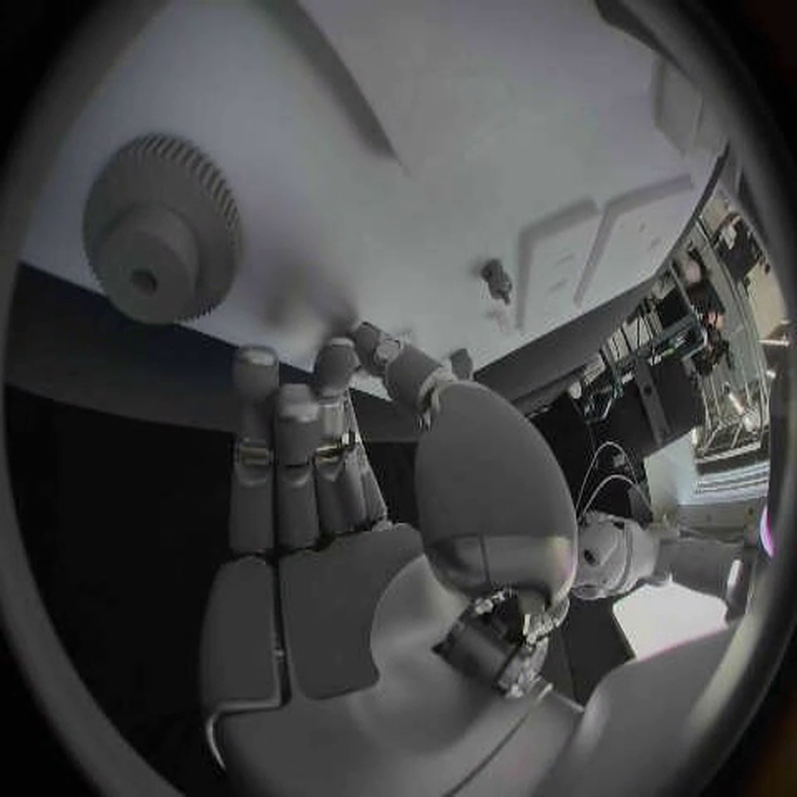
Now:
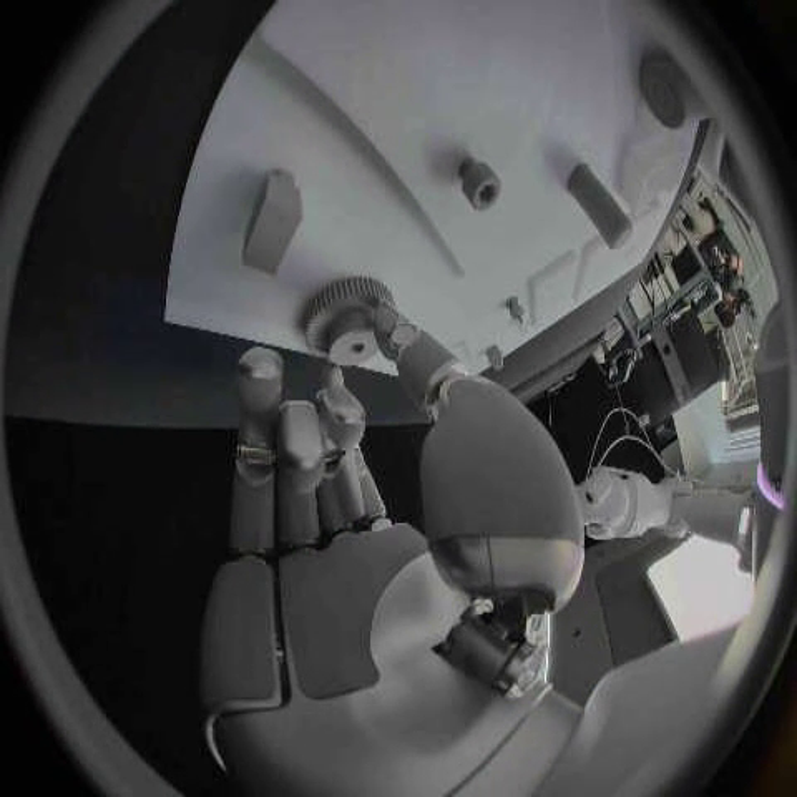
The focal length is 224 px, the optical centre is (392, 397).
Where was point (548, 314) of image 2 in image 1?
[540, 317]
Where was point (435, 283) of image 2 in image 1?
[331, 172]
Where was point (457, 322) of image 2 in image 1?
[396, 288]
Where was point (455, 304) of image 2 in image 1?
[386, 243]
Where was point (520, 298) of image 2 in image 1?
[507, 265]
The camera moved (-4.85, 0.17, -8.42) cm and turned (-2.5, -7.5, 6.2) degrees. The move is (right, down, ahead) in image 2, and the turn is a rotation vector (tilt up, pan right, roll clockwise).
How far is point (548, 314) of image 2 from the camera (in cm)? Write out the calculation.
In image 1: (540, 317)
Lens distortion: too large to triangulate
Depth by eye ≈ 23.3 cm
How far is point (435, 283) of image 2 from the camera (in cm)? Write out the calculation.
In image 1: (331, 172)
Lens distortion: too large to triangulate
Depth by eye ≈ 14.2 cm
